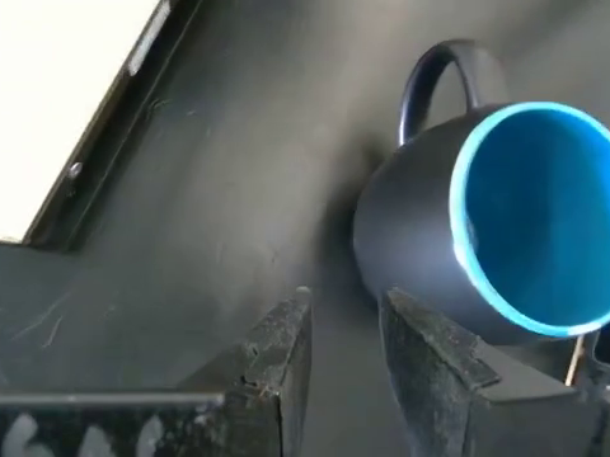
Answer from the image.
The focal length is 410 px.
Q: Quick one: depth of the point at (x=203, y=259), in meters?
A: 0.22 meters
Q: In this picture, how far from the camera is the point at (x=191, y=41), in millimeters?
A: 233 millimeters
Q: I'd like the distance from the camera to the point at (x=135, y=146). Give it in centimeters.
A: 22 centimeters
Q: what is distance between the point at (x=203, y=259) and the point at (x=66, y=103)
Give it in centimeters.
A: 10 centimeters
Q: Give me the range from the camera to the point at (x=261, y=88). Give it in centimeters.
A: 24 centimeters
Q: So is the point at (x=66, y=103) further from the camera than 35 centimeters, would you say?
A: no
